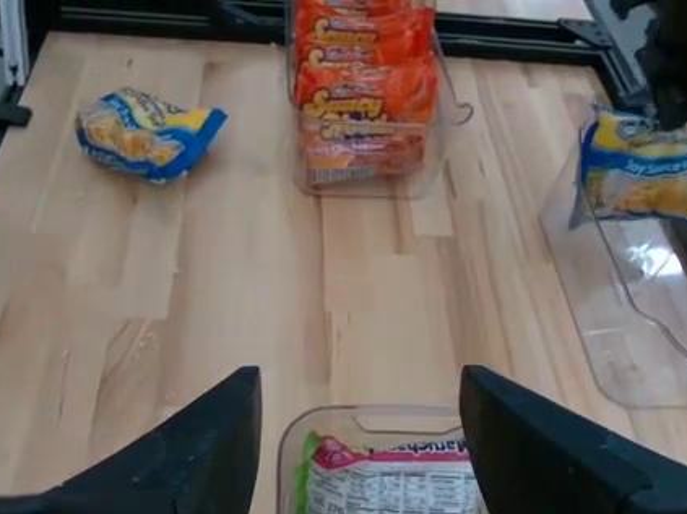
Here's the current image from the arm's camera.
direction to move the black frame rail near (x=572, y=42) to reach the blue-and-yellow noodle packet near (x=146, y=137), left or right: left
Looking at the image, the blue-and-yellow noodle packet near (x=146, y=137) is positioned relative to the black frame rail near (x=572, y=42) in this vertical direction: down.
